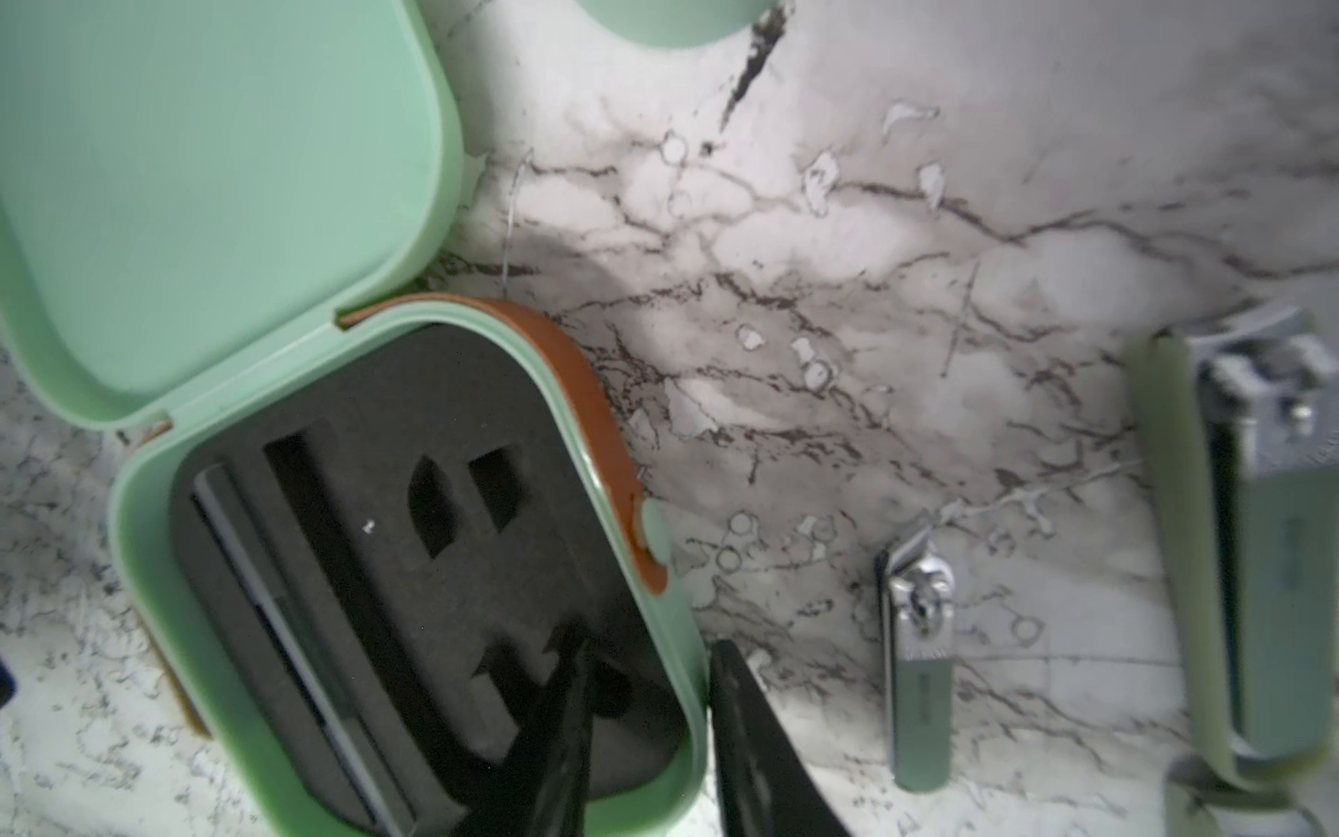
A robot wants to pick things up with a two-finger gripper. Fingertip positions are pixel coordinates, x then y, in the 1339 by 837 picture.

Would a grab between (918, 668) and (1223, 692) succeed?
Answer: No

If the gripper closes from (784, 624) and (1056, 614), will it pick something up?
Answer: Yes

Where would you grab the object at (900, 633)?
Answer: [[822, 668], [1000, 673]]

